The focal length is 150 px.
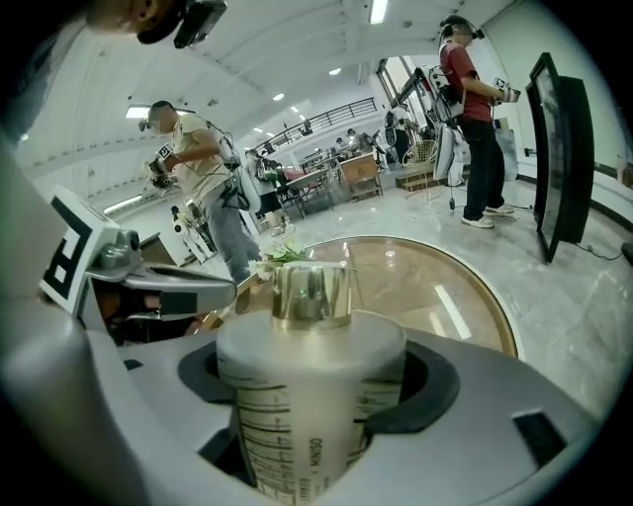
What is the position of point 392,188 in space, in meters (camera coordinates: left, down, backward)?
(-1.475, -1.196, -2.580)

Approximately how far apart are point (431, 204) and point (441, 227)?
0.626 m

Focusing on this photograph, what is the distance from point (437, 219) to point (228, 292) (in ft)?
5.118

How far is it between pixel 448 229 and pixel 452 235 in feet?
0.336

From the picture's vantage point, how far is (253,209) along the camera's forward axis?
1.162 m

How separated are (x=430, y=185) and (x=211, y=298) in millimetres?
2827

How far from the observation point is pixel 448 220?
1026 millimetres

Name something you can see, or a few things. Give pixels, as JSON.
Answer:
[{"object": "gold cap", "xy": [311, 293]}]

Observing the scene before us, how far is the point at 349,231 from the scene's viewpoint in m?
1.589

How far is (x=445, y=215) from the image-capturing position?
110.8cm

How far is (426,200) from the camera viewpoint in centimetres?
155.9

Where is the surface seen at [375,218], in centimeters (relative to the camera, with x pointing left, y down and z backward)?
(-68.5, -36.0, -162.9)

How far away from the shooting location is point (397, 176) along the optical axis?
8.039 feet

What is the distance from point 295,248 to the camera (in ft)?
1.330

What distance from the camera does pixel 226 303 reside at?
0.138m
